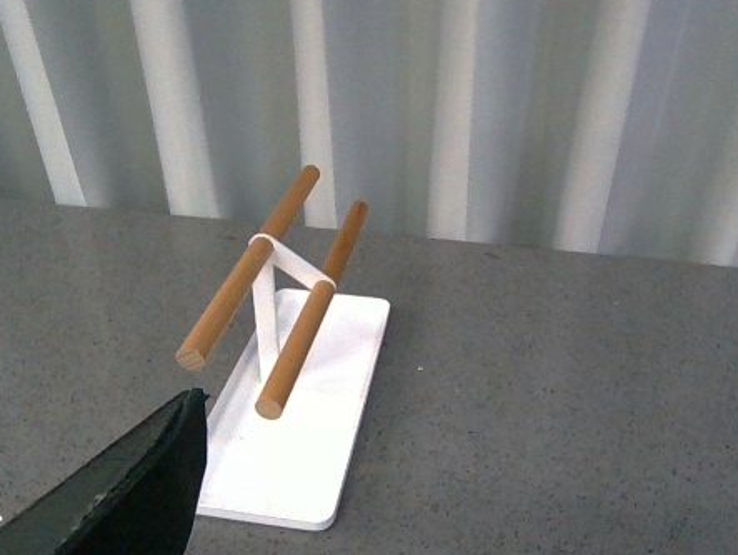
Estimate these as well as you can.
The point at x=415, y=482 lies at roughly 0.449 meters from the camera.
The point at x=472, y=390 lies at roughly 0.529 meters from the camera.
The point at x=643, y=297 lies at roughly 0.649 meters from the camera.
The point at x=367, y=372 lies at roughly 0.546 meters from the camera.
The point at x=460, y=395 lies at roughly 0.523 meters from the camera.
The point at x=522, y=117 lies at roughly 0.673 meters from the camera.
